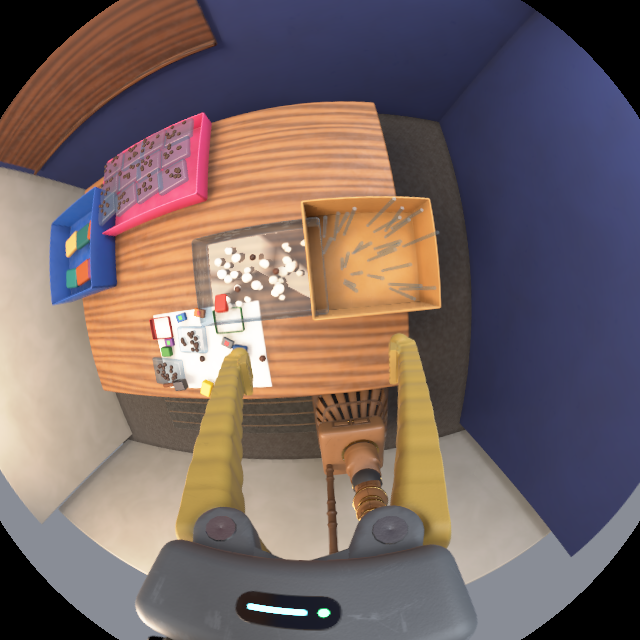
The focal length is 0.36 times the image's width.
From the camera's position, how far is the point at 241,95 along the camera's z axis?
1018 mm

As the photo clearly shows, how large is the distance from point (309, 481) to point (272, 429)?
0.576m

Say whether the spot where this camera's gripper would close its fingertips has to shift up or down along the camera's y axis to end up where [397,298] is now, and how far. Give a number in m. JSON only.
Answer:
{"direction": "up", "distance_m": 0.134}

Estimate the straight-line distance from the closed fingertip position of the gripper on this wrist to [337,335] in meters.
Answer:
0.752

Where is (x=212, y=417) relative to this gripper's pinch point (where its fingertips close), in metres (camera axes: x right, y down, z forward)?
(-0.058, 0.012, -0.124)

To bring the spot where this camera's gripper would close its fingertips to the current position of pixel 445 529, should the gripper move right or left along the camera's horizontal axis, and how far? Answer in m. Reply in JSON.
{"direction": "right", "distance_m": 0.034}

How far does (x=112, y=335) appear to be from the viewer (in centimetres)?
98.0

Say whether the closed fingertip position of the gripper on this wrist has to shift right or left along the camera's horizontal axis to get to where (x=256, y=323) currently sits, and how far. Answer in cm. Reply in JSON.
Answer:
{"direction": "left", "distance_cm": 27.4}

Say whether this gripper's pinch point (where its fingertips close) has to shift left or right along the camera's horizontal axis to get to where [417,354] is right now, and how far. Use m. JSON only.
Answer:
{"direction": "right", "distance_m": 0.080}

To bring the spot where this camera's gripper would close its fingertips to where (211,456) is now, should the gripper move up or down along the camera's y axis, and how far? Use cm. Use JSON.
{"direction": "down", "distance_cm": 1.7}

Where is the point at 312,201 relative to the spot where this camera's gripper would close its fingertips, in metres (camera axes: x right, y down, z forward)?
(-0.025, -0.446, 0.477)

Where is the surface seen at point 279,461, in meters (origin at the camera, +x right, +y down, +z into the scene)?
(-0.392, 1.371, 1.890)

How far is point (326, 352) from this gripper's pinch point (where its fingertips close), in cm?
76.8

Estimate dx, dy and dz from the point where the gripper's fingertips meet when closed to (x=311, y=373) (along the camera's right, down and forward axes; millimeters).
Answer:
(-38, 200, 777)

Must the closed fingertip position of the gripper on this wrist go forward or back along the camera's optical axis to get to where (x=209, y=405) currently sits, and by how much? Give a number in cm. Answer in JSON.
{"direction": "back", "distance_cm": 11.1}

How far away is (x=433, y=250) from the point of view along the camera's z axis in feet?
2.463

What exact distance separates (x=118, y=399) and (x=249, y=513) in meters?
2.039

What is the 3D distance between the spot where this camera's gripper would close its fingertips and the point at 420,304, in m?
0.757

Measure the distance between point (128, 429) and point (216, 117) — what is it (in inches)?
135.80

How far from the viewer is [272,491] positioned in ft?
4.933
